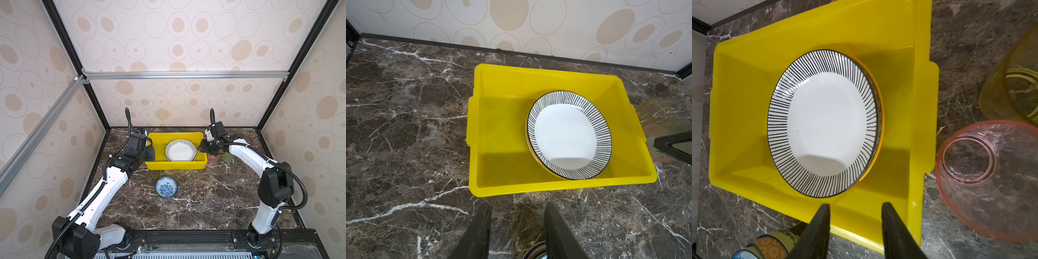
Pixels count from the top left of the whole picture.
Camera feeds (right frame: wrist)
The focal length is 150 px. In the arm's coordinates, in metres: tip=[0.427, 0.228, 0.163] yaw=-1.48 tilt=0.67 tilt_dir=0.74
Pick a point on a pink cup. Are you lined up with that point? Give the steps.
Pink cup: pixel (999, 179)
Where the gripper would land if it went straight down: (894, 167)
Gap right in the picture ≈ 0.123 m
Gap up in the picture ≈ -0.004 m
Picture right, in the arm's axes = (cos(yaw), sin(yaw)) = (cos(-1.48), sin(-1.48)) = (0.091, -0.996)
Picture up, in the arm's axes = (-sin(yaw), cos(yaw)) = (0.996, 0.091)
Move = gap right × picture right + gap up × picture up = 0.123 × (0.091, -0.996) + (-0.004) × (0.996, 0.091) = (0.007, -0.123) m
Goal = tip + move = (0.427, 0.228) + (0.007, -0.123) = (0.434, 0.105) m
Distance to move = √(0.007² + (-0.123)²) = 0.123 m
Lined up (within 0.02 m)? 0.123 ≥ 0.02, so no
